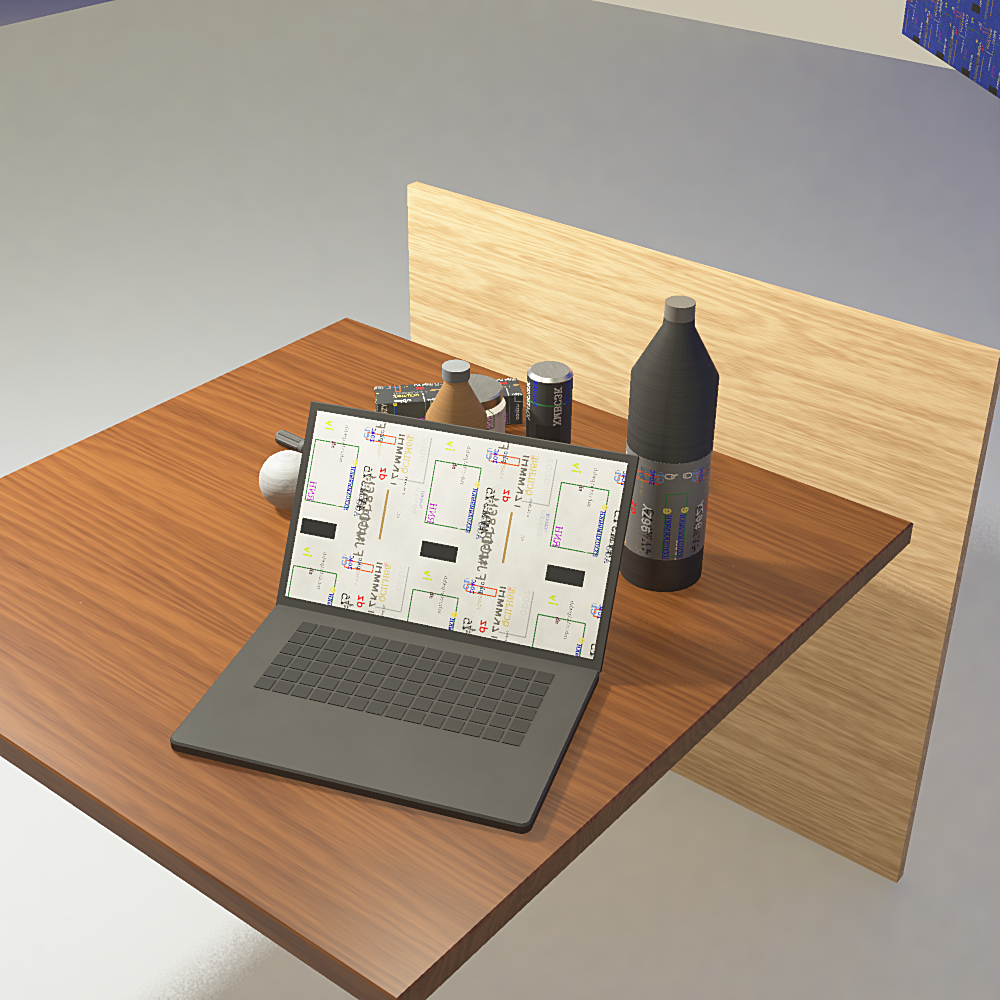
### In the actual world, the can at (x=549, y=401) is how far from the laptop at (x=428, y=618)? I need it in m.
0.35 m

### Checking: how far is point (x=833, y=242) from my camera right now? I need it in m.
4.27 m

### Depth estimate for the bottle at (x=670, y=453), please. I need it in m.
1.53 m

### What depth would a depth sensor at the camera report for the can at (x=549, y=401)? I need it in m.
1.75 m

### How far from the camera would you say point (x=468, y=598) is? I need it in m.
1.52 m

